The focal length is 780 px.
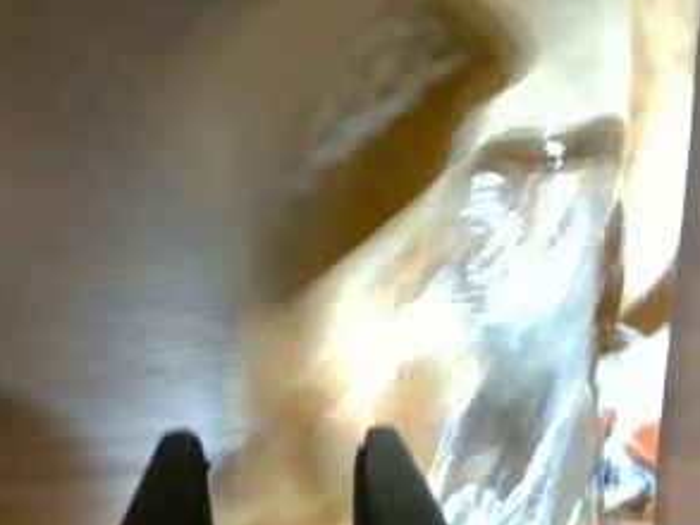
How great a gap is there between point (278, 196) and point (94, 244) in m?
0.042

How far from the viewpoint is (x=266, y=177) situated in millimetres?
143

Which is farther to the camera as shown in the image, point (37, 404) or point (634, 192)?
point (37, 404)

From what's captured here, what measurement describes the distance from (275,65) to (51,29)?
0.133 ft

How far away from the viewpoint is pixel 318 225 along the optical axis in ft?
0.482

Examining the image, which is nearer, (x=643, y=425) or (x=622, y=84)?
(x=622, y=84)

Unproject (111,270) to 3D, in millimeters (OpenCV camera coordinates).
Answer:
(-50, 2, 162)

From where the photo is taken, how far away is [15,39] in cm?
13.4

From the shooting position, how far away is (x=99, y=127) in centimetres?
14.2

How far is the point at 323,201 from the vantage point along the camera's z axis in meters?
0.144

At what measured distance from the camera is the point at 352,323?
0.511 ft

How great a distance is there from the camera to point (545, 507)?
17.3cm

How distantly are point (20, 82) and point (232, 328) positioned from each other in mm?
65

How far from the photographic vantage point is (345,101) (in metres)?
0.132

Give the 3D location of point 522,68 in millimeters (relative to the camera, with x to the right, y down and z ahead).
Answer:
(27, -31, 122)

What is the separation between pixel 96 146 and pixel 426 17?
67 mm

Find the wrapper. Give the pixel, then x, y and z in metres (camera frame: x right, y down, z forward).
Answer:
(505,249), at (0.028, -0.003, 0.141)

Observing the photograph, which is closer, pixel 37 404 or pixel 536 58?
pixel 536 58
